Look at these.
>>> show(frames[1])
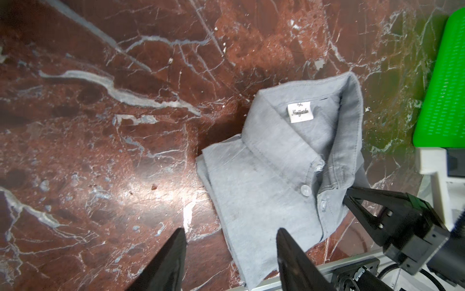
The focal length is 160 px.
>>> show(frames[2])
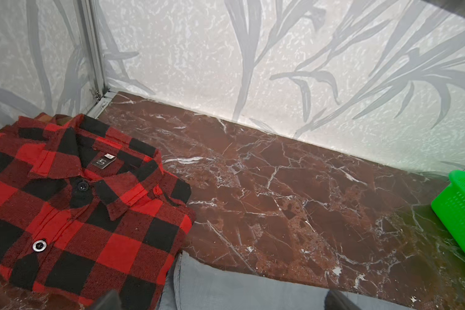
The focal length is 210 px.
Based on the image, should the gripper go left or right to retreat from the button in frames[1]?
left
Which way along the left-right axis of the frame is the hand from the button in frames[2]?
right
